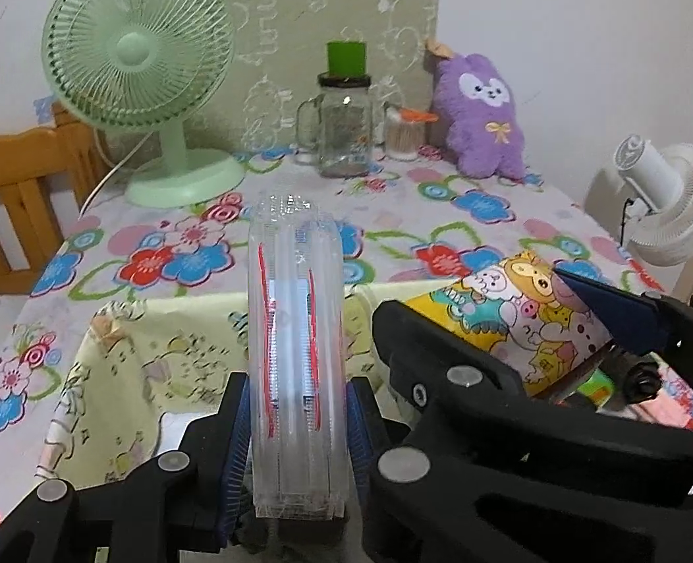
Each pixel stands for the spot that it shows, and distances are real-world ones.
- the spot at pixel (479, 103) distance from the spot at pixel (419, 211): 229 mm
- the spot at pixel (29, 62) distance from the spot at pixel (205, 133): 343 mm
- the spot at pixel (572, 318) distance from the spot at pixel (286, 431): 98 mm
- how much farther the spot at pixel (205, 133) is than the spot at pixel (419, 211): 120 mm
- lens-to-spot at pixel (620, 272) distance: 403 mm
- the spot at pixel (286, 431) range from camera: 103 mm
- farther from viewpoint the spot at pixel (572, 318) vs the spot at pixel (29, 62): The spot at pixel (29, 62)
